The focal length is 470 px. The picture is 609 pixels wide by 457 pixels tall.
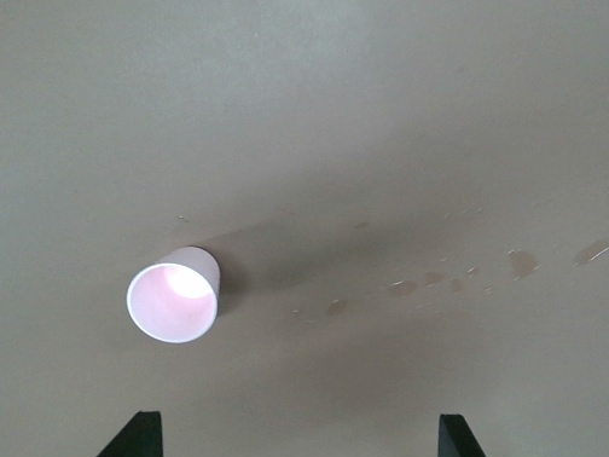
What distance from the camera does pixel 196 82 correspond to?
44.7cm

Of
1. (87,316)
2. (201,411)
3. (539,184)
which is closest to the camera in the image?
(539,184)

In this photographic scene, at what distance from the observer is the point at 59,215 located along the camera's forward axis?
48.0cm

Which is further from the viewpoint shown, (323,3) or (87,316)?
(87,316)

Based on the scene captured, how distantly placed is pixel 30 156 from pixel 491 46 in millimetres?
452

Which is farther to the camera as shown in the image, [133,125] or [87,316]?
[87,316]

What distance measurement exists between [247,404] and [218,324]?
0.107 m

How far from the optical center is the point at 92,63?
1.451 ft

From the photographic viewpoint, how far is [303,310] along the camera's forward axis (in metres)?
0.511

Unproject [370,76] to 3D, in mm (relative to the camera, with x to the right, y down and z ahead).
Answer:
(63, -144, 447)

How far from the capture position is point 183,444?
0.555 m

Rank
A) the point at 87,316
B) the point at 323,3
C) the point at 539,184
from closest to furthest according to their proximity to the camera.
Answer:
the point at 323,3, the point at 539,184, the point at 87,316

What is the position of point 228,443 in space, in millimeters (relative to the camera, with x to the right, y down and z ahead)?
(-90, 257, 556)

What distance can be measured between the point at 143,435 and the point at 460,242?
41.8 cm

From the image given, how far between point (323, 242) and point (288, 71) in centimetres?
17.1

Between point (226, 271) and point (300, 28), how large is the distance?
0.819 feet

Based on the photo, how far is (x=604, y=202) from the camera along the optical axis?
482 millimetres

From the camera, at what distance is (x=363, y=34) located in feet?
1.434

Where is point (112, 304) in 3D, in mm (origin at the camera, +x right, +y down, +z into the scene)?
(-203, 81, 507)

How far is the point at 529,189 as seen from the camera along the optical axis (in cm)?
47.7

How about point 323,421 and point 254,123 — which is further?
point 323,421

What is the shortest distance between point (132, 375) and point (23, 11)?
14.64 inches

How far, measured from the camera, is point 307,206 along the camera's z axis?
1.574ft
